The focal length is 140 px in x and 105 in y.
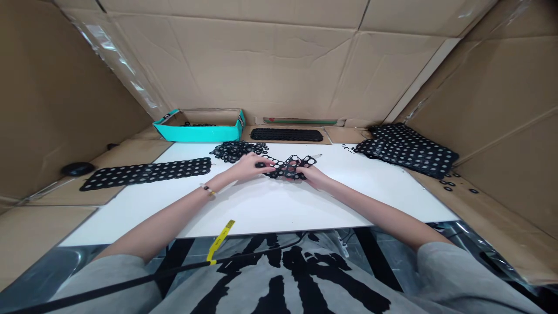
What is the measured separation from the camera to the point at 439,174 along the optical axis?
46.6cm

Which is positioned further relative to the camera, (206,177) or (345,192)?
(206,177)

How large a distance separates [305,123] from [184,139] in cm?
59.8

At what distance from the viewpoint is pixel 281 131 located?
0.650 meters

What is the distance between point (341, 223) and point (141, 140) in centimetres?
78.6

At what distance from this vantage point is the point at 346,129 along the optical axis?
2.443 feet

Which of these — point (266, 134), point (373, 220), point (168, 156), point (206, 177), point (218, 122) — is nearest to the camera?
point (373, 220)

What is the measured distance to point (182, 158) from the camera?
0.489 metres

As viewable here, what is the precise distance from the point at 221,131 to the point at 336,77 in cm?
52.0

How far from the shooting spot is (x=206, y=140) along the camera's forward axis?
548 mm

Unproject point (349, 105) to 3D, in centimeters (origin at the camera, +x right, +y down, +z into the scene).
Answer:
(30.7, -31.1, 65.8)

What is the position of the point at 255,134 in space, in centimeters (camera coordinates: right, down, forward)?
(-12.7, -12.0, 61.6)

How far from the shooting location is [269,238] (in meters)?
0.360

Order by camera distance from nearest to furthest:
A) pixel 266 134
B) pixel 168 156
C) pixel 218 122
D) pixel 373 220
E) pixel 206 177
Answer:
pixel 373 220 < pixel 206 177 < pixel 168 156 < pixel 266 134 < pixel 218 122

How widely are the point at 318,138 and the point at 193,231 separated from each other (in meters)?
0.569

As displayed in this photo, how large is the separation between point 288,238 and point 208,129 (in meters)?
0.515

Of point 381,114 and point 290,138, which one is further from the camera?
point 381,114

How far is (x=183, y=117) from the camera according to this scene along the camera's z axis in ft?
2.113

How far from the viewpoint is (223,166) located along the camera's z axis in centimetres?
46.6

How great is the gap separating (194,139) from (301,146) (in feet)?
1.396

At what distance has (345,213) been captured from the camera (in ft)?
1.130

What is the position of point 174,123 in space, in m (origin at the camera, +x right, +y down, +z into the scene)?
(-0.477, -0.182, 0.611)

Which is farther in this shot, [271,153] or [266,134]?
[266,134]
